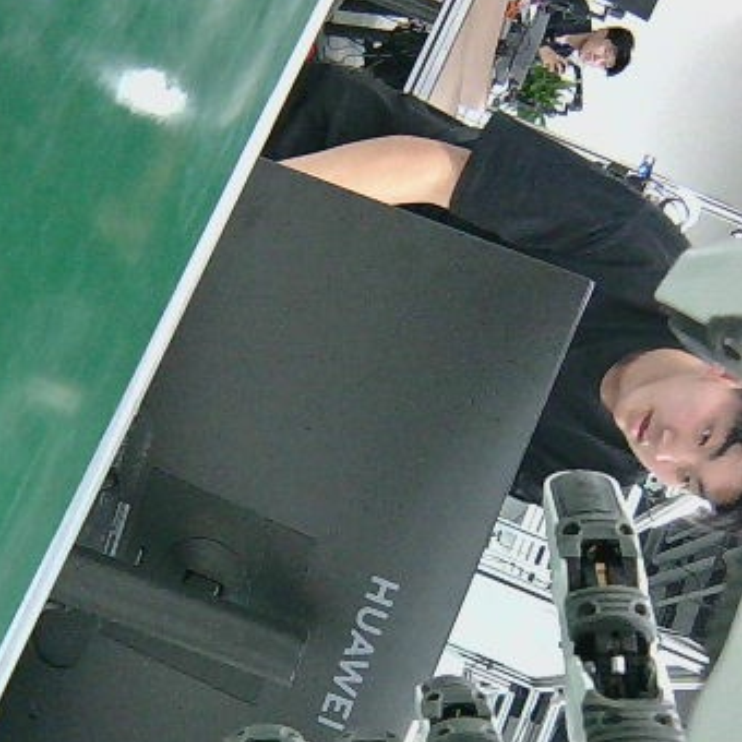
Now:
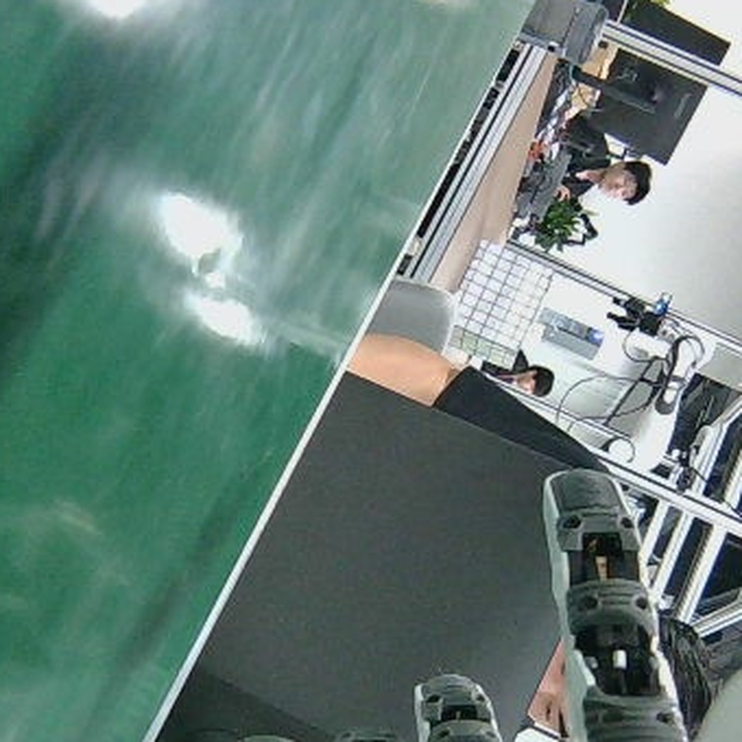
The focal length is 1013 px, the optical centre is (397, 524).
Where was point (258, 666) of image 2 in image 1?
[235, 475]
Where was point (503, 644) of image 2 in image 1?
[472, 439]
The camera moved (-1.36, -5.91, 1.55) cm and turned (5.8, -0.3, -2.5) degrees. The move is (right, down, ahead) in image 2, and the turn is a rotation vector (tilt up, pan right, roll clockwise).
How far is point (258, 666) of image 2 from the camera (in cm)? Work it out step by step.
In image 1: (235, 475)
Lens distortion: small
With the camera's turn undone = (235, 475) rotated by (-5.8, 0.3, 2.5) degrees = (241, 571)
Disparity in y = 571 − 666 = -95 px
Pixels from centre = 571 − 524 = 47 px
Depth = (focal length × move down − pixels from centre × move ahead) ÷ disparity = (1013 × (-5.91) − 47 × 1.55) ÷ (-95) = (-5986.83 − 72.85) ÷ (-95) = -6059.68 ÷ (-95) = 63.8 cm
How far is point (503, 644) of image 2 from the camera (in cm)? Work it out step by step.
In image 1: (472, 439)
Lens distortion: small
With the camera's turn undone = (472, 439) rotated by (-5.8, 0.3, 2.5) degrees = (478, 545)
Disparity in y = 545 − 644 = -99 px
Pixels from centre = 545 − 524 = 21 px
Depth = (focal length × move down − pixels from centre × move ahead) ÷ disparity = (1013 × (-5.91) − 21 × 1.55) ÷ (-99) = (-5986.83 − 32.55) ÷ (-99) = -6019.38 ÷ (-99) = 60.8 cm
